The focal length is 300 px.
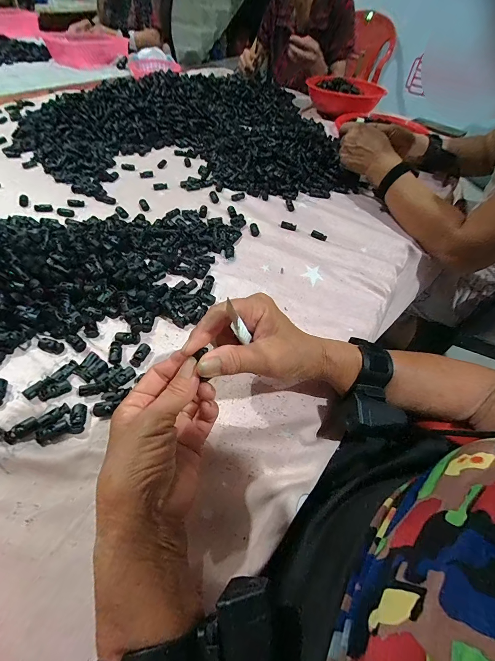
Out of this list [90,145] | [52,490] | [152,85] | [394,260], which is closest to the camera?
[52,490]

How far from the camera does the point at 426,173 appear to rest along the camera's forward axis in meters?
0.665

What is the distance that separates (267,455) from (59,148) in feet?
2.340

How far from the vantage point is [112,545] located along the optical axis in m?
0.174

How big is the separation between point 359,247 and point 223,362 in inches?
14.53

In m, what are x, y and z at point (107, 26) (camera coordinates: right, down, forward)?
(-0.563, -1.223, 1.220)

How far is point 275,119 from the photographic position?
2.711 feet

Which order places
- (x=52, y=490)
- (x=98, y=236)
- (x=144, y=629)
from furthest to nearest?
(x=98, y=236) > (x=52, y=490) > (x=144, y=629)

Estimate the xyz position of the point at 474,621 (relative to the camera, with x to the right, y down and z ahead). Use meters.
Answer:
(0.102, 0.131, 0.137)

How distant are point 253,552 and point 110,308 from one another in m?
0.305

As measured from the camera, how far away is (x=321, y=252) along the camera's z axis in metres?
0.491

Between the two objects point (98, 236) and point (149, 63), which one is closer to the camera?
point (98, 236)

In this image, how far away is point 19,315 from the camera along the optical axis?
1.143ft

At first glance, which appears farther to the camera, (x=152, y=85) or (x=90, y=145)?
(x=152, y=85)

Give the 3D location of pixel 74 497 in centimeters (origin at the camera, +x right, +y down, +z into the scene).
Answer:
(-14.7, 14.1, 25.6)

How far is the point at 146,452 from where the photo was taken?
0.195 m

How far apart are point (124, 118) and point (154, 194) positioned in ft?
0.919

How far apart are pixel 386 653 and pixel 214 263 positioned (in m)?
0.422

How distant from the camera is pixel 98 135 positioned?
67.9 centimetres

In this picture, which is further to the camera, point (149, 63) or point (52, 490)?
point (149, 63)

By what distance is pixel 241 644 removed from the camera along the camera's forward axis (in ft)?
0.586

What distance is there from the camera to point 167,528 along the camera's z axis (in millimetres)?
192

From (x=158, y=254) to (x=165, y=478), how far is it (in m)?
0.340
